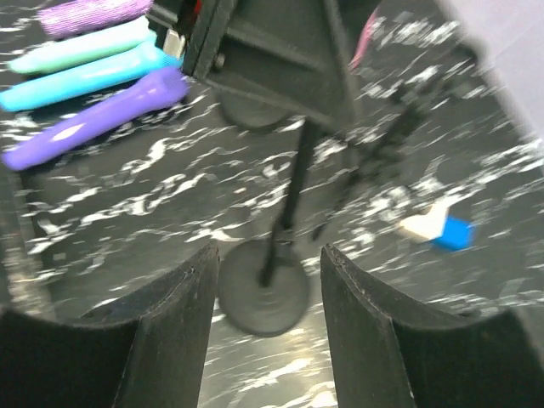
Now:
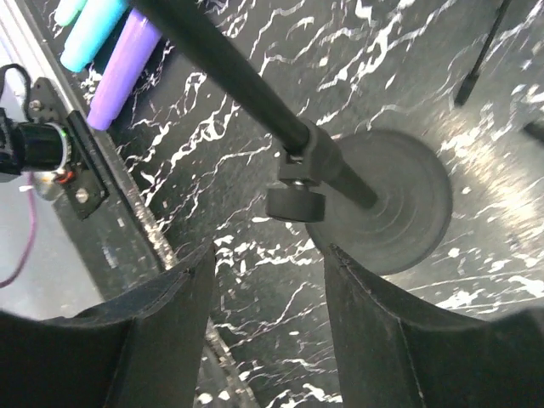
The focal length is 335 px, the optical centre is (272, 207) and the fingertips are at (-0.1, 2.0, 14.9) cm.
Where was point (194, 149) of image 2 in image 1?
[113, 216]
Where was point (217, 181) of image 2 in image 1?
[128, 248]
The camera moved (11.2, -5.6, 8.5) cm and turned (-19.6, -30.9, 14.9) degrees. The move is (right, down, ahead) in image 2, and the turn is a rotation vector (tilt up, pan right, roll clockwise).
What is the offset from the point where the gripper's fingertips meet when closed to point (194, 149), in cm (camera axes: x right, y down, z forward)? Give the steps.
In image 1: (113, 216)
Lens distortion: small
Corrected for the turn = (113, 216) rotated by (19.6, 30.9, -14.9) degrees = (294, 117)
Disparity in x = 294 − 194 = 100 px
Pixels from centre = 294 − 272 = 22 px
Depth = (focal length × move right − pixels from centre × move ahead) / disparity = (335 × 11.2 − 22 × 8.5) / 100 = (3752 − 187) / 100 = 3565 / 100 = 35.6 cm
Right of the camera = (x − centre x) × depth / focal length = (194 − 272) × 35.6 / 335 = -8.3 cm
Down from the camera = (y − centre y) × depth / focal length = (149 − 207) × 35.6 / 335 = -6.2 cm
Offset = (right, down, depth) − fingertips = (-8.3, -6.2, 35.6) − (-0.1, 2.0, 14.9) = (-8.2, -8.2, 20.7) cm
Is that point where the fingertips would close? no
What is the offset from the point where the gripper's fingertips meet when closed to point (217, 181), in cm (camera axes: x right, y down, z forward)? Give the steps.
In image 1: (128, 248)
Lens distortion: small
Corrected for the turn = (128, 248) rotated by (19.6, 30.9, -14.9) degrees = (316, 142)
Disparity in x = 316 − 217 = 99 px
Pixels from centre = 316 − 272 = 44 px
Depth = (focal length × move right − pixels from centre × move ahead) / disparity = (335 × 11.2 − 44 × 8.5) / 99 = (3752 − 374) / 99 = 3378 / 99 = 34.1 cm
Right of the camera = (x − centre x) × depth / focal length = (217 − 272) × 34.1 / 335 = -5.6 cm
Down from the camera = (y − centre y) × depth / focal length = (181 − 207) × 34.1 / 335 = -2.6 cm
Offset = (right, down, depth) − fingertips = (-5.6, -2.6, 34.1) − (-0.1, 2.0, 14.9) = (-5.5, -4.6, 19.2) cm
Is that point where the fingertips would close? no
